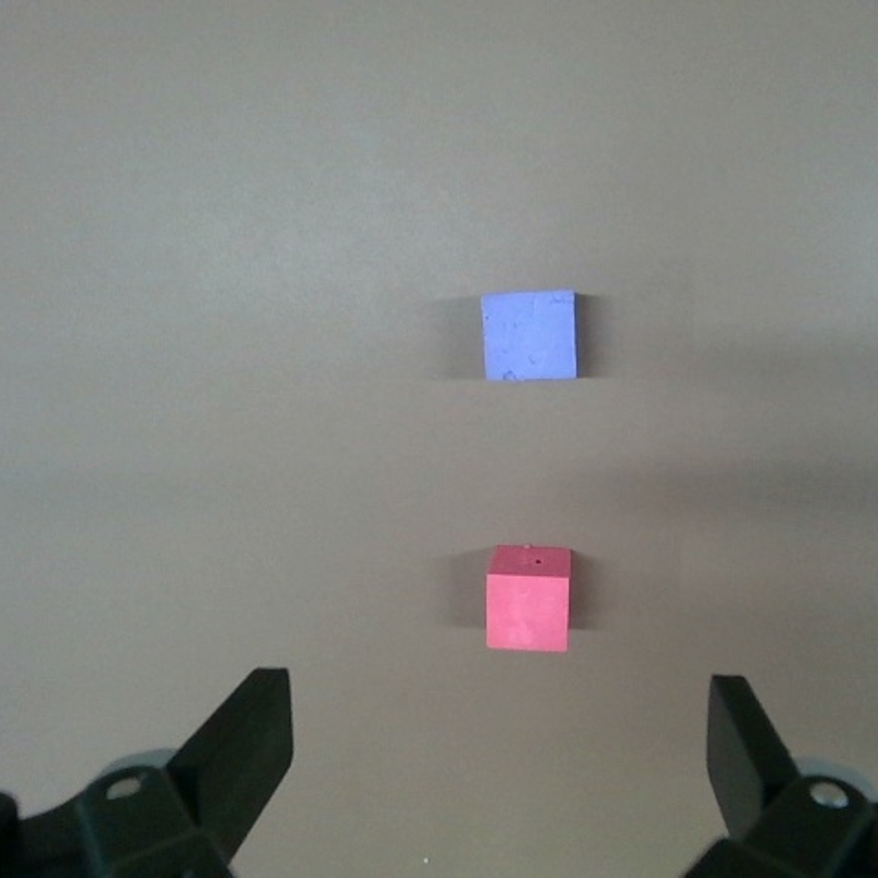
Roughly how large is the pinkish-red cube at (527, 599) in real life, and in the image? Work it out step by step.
Real size ~ 8.1 cm
Endpoints: (526, 649), (529, 545)
Apparent size = sqrt((529 - 526)**2 + (649 - 545)**2) = 104 px
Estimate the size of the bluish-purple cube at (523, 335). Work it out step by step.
Real size ~ 6.3 cm
Endpoints: (484, 337), (577, 334)
Apparent size = sqrt((577 - 484)**2 + (337 - 334)**2) = 93 px
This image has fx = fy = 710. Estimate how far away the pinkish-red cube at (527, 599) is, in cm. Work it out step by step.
Distance from the camera = focal length * real size / apparent size = 710 * 8.1 / 104 = 55.3 cm
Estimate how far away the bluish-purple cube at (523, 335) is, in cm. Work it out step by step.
Distance from the camera = focal length * real size / apparent size = 710 * 6.3 / 93 = 48.1 cm
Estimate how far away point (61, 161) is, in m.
0.52
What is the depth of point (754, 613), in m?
0.57
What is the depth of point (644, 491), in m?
0.56
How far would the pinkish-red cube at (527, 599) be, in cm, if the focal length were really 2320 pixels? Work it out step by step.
Distance from the camera = focal length * real size / apparent size = 2320 * 8.1 / 104 = 180.7 cm
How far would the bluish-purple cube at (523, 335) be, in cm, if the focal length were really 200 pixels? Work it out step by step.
Distance from the camera = focal length * real size / apparent size = 200 * 6.3 / 93 = 13.5 cm
